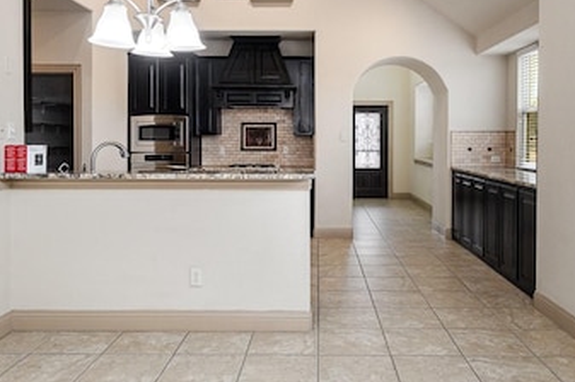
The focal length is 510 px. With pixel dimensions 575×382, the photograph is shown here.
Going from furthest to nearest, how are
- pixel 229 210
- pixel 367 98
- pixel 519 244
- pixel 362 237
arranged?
pixel 367 98
pixel 362 237
pixel 519 244
pixel 229 210

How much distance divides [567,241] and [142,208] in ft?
9.23

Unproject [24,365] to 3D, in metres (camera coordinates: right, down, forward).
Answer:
(-1.45, 0.96, 3.01)

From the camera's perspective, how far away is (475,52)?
20.4 feet

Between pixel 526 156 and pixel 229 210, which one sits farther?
pixel 526 156

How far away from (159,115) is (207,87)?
89 centimetres

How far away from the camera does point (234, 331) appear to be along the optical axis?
3427mm

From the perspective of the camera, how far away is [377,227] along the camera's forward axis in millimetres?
7329

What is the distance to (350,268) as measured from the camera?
5.06 meters

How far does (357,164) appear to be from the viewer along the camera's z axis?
1087 centimetres

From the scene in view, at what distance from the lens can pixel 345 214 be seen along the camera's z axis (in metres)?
6.47

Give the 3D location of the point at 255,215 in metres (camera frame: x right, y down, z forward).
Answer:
(-0.21, 0.15, 3.38)

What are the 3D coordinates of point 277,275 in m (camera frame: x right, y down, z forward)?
(-0.06, 0.55, 3.41)

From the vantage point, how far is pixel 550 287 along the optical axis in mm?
3584

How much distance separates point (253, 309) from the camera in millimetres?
3433

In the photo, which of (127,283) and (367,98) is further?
(367,98)

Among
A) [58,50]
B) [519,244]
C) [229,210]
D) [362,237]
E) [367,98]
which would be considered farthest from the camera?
[367,98]

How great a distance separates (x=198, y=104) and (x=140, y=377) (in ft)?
15.6

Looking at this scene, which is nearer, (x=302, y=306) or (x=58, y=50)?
(x=302, y=306)

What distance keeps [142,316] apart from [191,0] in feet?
13.6

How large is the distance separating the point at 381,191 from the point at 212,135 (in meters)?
4.69

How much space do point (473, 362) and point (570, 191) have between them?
1.27 m

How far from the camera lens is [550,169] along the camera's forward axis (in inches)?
137
